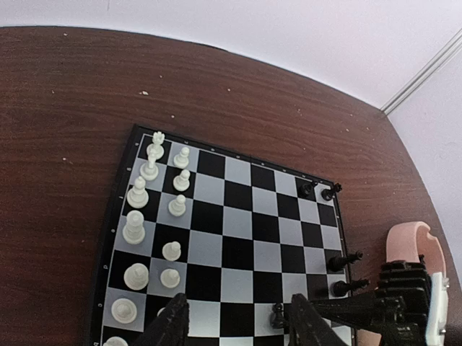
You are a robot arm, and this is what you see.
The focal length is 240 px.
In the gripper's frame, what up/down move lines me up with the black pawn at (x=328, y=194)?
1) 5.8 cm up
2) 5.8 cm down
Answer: 2
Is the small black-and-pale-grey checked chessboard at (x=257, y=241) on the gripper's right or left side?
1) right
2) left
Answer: 1
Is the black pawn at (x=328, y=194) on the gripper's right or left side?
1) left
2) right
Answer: 2
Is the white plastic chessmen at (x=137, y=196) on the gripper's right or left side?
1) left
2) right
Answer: 1
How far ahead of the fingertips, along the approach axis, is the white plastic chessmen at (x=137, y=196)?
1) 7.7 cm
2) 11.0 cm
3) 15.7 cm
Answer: 2
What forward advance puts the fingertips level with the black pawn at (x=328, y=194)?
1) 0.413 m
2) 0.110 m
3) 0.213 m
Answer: 3
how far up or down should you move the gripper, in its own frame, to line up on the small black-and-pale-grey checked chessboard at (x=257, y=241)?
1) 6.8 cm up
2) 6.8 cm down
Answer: 2
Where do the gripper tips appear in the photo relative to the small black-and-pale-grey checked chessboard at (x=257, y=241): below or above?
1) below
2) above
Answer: 1
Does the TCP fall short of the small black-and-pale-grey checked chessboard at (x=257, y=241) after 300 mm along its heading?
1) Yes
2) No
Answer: 2
